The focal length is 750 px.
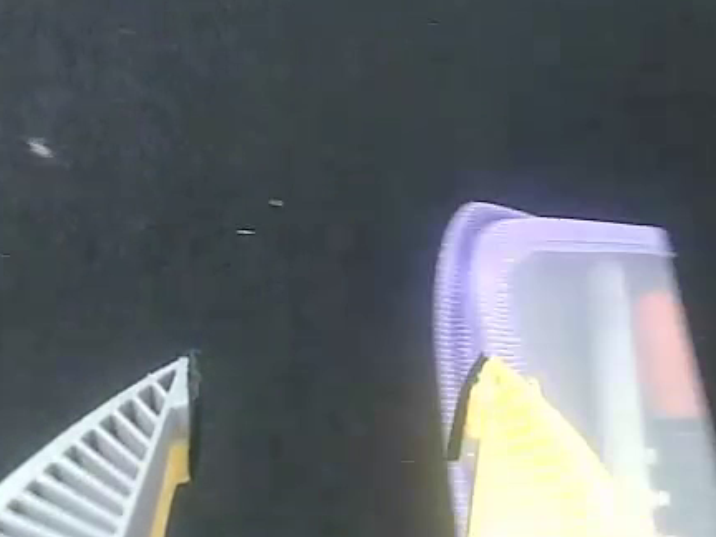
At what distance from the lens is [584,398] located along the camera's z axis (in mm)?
242

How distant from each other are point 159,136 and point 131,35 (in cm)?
4.2

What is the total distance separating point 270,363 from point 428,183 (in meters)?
0.086

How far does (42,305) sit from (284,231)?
0.090 meters

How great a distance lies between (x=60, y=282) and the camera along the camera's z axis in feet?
0.849

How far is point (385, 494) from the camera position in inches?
9.94

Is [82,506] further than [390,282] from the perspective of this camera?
No

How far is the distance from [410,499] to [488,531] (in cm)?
16.7

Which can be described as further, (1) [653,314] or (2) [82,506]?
(1) [653,314]

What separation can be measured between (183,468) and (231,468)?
136mm

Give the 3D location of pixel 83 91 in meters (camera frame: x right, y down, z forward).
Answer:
(-0.102, -0.066, 0.273)

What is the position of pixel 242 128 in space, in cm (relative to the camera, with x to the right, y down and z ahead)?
(-4.2, -5.2, 27.4)

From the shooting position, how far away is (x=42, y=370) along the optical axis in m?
0.252

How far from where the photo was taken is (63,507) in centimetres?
9.3

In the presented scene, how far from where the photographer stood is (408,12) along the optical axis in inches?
11.30

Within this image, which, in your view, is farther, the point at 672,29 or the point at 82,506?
the point at 672,29

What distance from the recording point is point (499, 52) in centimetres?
28.6

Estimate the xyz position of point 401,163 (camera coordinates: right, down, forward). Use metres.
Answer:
(0.016, -0.038, 0.275)

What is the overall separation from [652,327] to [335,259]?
0.349ft

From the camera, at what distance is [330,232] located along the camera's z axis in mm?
269

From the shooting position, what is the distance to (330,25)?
28.4 centimetres
